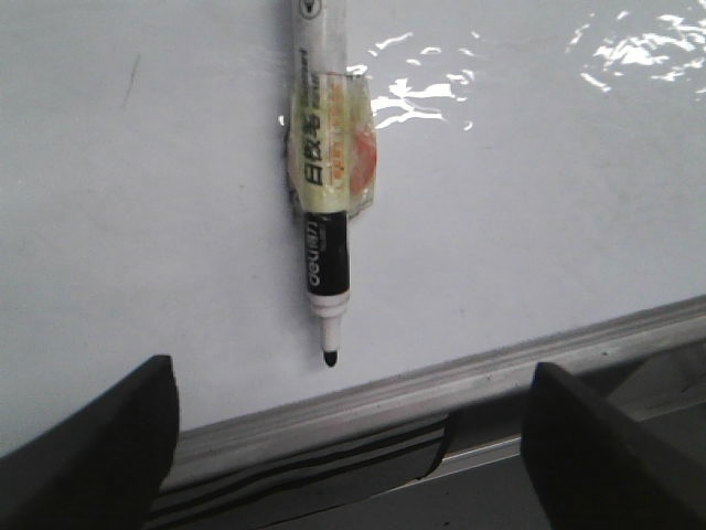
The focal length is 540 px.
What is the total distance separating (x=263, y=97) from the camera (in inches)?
7.01

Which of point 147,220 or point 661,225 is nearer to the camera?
point 147,220

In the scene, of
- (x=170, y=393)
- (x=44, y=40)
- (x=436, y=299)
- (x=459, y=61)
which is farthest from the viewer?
(x=436, y=299)

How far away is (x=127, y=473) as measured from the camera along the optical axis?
0.081 metres

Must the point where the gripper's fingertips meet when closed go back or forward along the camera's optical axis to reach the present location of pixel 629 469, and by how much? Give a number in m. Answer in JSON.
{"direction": "back", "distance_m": 0.039}

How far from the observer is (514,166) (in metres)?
0.202

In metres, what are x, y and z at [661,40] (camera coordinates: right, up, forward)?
(0.113, 0.074, 0.201)

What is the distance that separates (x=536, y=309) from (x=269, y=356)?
108 mm

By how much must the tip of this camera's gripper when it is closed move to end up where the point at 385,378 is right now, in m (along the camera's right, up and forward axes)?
(0.013, -0.021, 0.100)

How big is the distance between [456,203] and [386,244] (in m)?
0.030

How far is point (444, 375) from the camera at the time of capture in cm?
22.0

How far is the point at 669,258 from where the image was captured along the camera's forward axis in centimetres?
22.8

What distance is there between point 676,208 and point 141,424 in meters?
0.217

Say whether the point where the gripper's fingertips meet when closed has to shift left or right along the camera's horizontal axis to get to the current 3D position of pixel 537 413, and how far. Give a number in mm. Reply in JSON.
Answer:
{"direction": "right", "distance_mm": 34}

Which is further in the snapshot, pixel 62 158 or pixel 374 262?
pixel 374 262

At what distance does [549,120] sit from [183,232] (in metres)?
0.137

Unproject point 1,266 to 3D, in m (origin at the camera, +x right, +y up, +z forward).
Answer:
(-0.113, -0.008, 0.177)

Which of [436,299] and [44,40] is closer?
[44,40]

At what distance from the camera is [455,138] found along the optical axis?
194 mm

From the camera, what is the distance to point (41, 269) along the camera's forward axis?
180 millimetres

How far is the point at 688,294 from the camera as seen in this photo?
0.234 metres

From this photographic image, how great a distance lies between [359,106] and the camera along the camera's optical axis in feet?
0.551

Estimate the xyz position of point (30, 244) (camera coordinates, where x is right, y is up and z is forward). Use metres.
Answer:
(-0.104, -0.001, 0.177)

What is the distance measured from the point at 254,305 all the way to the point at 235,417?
46 mm

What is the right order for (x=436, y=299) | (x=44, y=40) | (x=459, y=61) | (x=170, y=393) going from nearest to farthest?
(x=170, y=393) < (x=44, y=40) < (x=459, y=61) < (x=436, y=299)

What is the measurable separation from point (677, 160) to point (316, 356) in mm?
161

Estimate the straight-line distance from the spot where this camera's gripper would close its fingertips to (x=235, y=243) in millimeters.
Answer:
90
